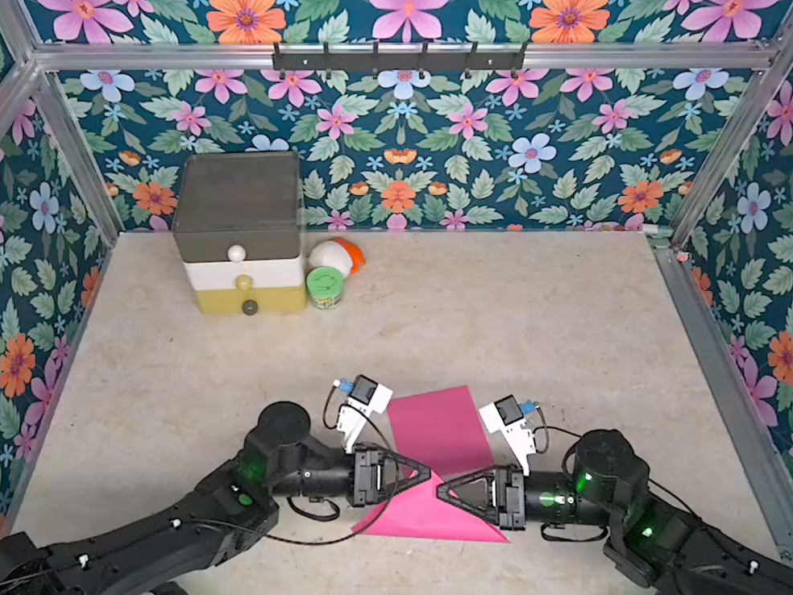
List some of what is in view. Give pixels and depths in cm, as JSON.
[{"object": "green lidded can", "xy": [327, 285], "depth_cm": 107.6}, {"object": "orange white plush toy", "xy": [342, 254], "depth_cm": 111.8}, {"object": "small drawer cabinet", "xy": [236, 229], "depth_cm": 94.9}]
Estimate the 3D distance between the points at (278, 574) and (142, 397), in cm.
37.4
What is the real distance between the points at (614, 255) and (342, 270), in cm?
56.0
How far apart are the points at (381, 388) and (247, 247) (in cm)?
37.3
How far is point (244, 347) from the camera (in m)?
1.055
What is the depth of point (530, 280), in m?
1.157
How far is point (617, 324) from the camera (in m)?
1.085
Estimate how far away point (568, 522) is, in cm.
66.1
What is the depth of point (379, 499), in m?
0.677
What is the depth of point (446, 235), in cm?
124.0
